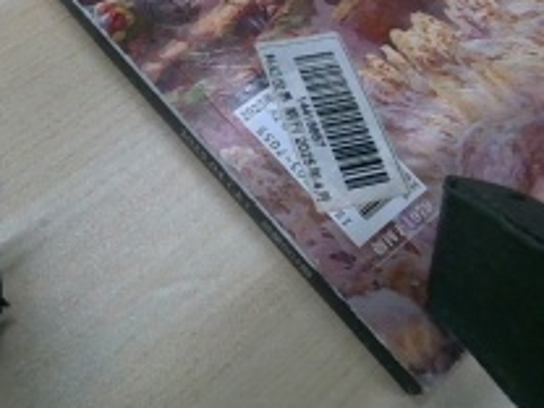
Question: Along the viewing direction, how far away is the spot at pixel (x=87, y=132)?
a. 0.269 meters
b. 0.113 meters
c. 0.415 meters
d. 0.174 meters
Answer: b.

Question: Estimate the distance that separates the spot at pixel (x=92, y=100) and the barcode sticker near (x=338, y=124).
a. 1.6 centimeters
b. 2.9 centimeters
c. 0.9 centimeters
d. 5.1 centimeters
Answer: d.

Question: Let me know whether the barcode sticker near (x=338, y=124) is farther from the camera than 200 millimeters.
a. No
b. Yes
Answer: a.

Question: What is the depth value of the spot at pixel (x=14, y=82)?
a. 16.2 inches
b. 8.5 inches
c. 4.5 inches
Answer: c.

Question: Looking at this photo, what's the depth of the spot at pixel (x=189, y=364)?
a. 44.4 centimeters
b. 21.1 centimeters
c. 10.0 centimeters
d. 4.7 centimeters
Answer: c.

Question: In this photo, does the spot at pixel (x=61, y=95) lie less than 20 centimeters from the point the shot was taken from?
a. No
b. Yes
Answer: b.

